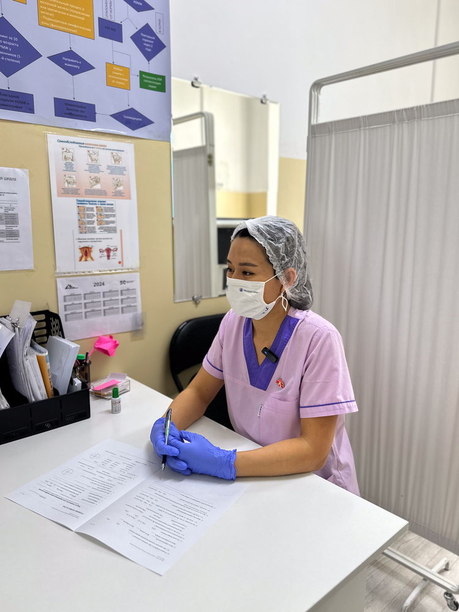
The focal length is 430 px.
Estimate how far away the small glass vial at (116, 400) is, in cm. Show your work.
Edges: (115, 386), (116, 414)
Physical span ≈ 9.2 cm
Span in pixels = sqrt((116 - 115)^2 + (414 - 386)^2) = 28 px
Distance = focal length * physical span / span in pixels = 430 * 9.2 / 28 = 141.3 cm
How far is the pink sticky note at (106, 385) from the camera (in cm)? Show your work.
Edges: (92, 390), (120, 381)
Physical span ≈ 11.1 cm
Span in pixels = sqrt((120 - 92)^2 + (390 - 381)^2) = 29 px
Distance = focal length * physical span / span in pixels = 430 * 11.1 / 29 = 164.6 cm
